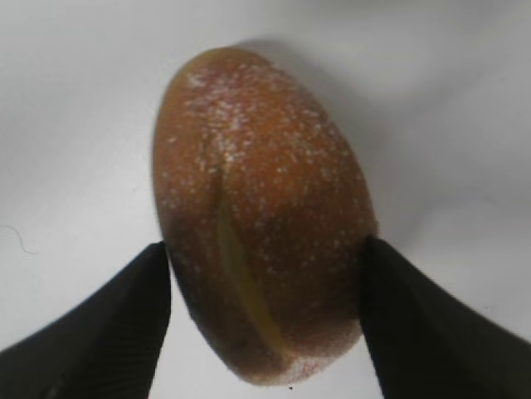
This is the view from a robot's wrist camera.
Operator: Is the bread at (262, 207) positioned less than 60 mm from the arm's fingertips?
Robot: Yes
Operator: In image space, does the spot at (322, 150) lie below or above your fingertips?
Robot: Above
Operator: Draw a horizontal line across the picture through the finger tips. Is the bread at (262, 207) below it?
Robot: No
